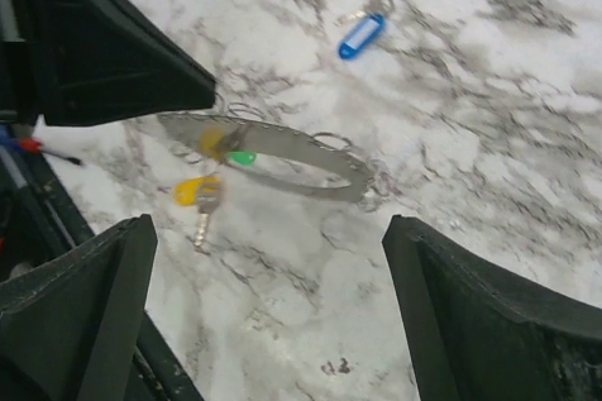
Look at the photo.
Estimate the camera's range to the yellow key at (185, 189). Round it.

About 44 centimeters

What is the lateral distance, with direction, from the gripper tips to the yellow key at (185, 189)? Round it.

8 centimeters to the left

